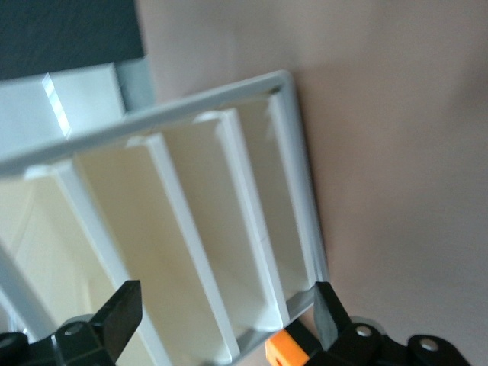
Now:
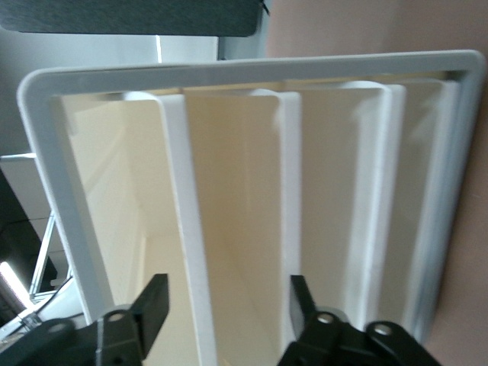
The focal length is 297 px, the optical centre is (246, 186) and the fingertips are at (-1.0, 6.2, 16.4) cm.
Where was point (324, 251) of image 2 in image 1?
[232, 239]
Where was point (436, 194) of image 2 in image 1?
[294, 172]
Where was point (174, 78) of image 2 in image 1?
[58, 150]
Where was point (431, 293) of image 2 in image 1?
[318, 245]
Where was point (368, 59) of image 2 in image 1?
[203, 99]
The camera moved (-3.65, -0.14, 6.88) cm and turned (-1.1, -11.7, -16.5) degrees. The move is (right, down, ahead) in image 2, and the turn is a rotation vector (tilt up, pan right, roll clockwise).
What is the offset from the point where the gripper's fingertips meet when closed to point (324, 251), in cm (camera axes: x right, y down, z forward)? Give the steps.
Same point in image 1: (232, 239)
Lens distortion: small
Without the rotation = (232, 239) rotated by (1.1, 11.7, 16.5) degrees = (278, 236)
Parallax in x = 278 - 324 = -46 px
Pixels from centre = 278 - 246 = 32 px
Depth = (focal length * move right - pixels from centre * move ahead) / parallax = (297 * (-3.65) - 32 * 6.88) / (-46) = (-1084.05 - 220.16) / (-46) = -1304.21 / (-46) = 28.4 cm
Right of the camera = (x - centre x) * depth / focal length = (324 - 246) * 28.4 / 297 = 7.5 cm
Down from the camera = (y - centre y) * depth / focal length = (251 - 186) * 28.4 / 297 = 6.2 cm
From the fingertips = (right, down, depth) - fingertips = (7.5, 6.2, 28.4) - (-1.0, 6.2, 16.4) = (8.5, 0.0, 12.0) cm
Is that point where the fingertips would close? no
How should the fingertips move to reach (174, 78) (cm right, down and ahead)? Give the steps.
Same point in image 1: (58, 150)
Lens distortion: small
Without the rotation = (58, 150) rotated by (1.1, 11.7, 16.5) degrees = (149, 109)
Parallax in y = 109 - 78 = 31 px
Pixels from centre = 109 - 186 = -77 px
Depth = (focal length * move down - pixels from centre * move ahead) / parallax = (297 * (-0.14) - (-77) * 6.88) / 31 = (-41.58 - (-529.76)) / 31 = 488.18 / 31 = 15.7 cm
Right of the camera = (x - centre x) * depth / focal length = (174 - 246) * 15.7 / 297 = -3.8 cm
Down from the camera = (y - centre y) * depth / focal length = (78 - 186) * 15.7 / 297 = -5.7 cm
From the fingertips = (right, down, depth) - fingertips = (-3.8, -5.7, 15.7) - (-1.0, 6.2, 16.4) = (-2.8, -11.9, -0.7) cm
Is that point where the fingertips would close? no
